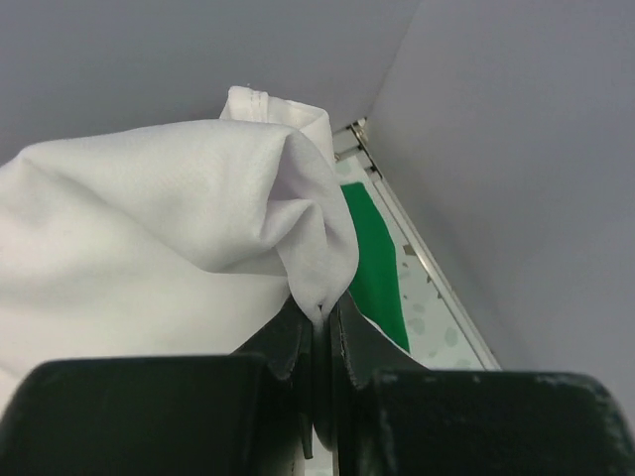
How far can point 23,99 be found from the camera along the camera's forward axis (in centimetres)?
20.5

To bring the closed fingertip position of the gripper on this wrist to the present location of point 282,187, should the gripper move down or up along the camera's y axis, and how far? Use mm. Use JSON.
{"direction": "up", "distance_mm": 35}

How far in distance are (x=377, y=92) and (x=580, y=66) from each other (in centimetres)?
22.9

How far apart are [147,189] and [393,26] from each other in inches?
11.59

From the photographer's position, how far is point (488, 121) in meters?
0.300

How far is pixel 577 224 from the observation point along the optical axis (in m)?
0.268

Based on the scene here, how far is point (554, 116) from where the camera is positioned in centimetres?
24.9

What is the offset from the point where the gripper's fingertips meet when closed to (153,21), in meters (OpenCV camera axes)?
(-0.090, -0.136, 0.054)

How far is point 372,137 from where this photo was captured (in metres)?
0.472

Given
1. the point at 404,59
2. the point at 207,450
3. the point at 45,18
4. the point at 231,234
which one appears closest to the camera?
the point at 207,450

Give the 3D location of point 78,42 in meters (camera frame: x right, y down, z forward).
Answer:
(-0.123, -0.101, 0.192)

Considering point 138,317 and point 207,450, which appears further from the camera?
point 138,317

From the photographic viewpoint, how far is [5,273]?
128 mm

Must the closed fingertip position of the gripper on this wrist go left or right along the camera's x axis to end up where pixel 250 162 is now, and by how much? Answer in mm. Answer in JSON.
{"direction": "left", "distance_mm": 19}

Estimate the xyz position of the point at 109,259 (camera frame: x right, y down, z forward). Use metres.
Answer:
(-0.073, 0.005, 0.132)

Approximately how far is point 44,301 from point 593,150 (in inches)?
11.45

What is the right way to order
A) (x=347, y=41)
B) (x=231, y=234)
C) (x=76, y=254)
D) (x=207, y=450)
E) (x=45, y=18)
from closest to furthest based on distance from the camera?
(x=207, y=450)
(x=231, y=234)
(x=76, y=254)
(x=45, y=18)
(x=347, y=41)

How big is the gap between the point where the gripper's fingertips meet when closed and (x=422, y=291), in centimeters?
27.7

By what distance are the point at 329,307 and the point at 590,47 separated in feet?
0.711

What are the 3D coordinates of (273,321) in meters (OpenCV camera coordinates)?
(-0.014, 0.020, 0.102)

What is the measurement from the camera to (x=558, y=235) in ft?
0.941

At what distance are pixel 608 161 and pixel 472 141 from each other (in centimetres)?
11.2

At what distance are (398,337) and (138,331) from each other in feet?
0.528

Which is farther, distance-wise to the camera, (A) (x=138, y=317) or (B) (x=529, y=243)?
(B) (x=529, y=243)

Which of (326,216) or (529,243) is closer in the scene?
(326,216)

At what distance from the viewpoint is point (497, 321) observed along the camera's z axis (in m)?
0.395

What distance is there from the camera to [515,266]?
13.48 inches
